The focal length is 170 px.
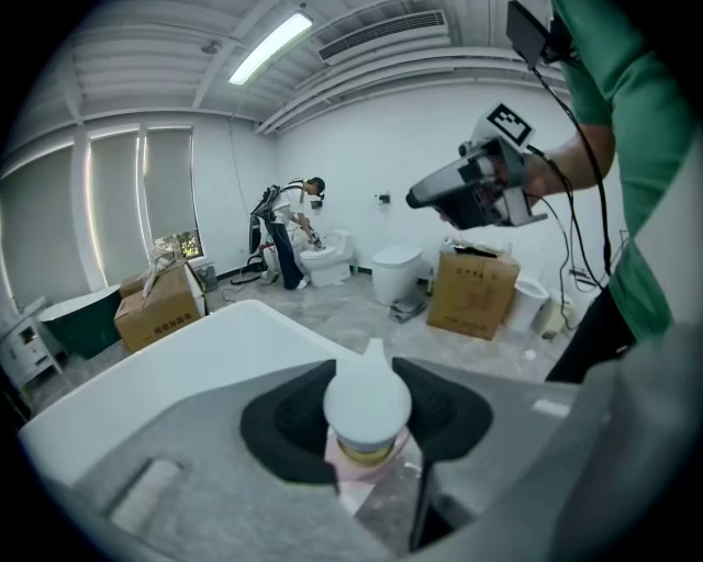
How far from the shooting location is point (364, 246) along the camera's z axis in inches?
92.70

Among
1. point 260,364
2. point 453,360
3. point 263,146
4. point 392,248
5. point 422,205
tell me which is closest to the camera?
point 422,205

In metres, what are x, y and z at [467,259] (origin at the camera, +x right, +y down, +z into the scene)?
(0.744, -0.115, 1.024)

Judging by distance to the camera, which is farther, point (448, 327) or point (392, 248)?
point (392, 248)

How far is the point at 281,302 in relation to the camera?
1735 mm

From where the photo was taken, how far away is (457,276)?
42.98 inches

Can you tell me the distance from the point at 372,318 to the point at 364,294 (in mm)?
456

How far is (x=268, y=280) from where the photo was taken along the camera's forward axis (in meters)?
2.30

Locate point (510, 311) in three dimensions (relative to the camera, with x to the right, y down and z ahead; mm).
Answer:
(1395, 323, 1206)

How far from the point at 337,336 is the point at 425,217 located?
158.9 cm

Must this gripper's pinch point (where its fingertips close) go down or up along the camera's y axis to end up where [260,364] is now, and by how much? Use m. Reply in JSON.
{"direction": "down", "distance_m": 0.308}

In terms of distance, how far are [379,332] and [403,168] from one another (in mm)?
1817

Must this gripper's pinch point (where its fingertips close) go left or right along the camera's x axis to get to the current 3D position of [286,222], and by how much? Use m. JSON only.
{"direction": "left", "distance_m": 0.843}

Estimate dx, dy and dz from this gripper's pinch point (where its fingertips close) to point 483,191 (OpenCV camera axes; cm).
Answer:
(13.6, -15.2, 4.3)

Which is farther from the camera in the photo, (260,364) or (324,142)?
(324,142)

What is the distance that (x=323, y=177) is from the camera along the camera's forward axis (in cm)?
231.9

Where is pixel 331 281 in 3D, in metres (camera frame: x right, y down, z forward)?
(-0.362, 0.068, 2.147)

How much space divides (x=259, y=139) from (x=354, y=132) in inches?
75.15

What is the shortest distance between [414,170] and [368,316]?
1696mm

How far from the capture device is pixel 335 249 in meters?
2.08

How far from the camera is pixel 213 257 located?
7.339 feet

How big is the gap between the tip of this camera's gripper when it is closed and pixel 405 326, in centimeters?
136.3

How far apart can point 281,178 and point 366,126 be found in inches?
74.80

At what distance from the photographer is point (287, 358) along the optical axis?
0.50 m

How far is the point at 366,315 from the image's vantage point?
5.006 ft

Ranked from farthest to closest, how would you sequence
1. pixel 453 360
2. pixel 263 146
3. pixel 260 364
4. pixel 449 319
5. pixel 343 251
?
1. pixel 263 146
2. pixel 343 251
3. pixel 449 319
4. pixel 453 360
5. pixel 260 364
